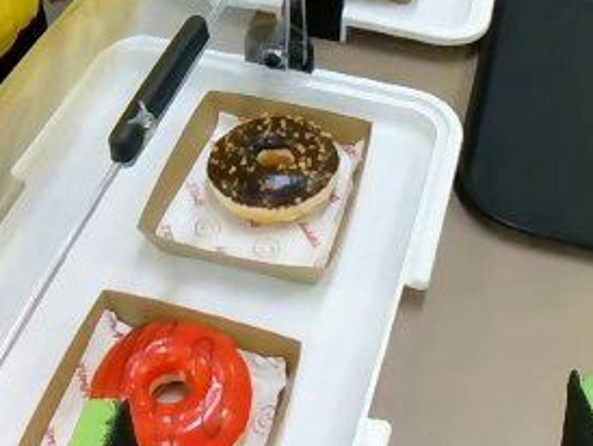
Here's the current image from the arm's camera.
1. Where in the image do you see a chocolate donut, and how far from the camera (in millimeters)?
(273, 165), 548 millimetres
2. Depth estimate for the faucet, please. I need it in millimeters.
The camera can't see the faucet from here.
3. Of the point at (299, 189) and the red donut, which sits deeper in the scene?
the point at (299, 189)
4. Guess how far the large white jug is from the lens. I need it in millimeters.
No large white jug in view, so I can't say.
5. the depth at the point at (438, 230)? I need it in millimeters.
518 millimetres
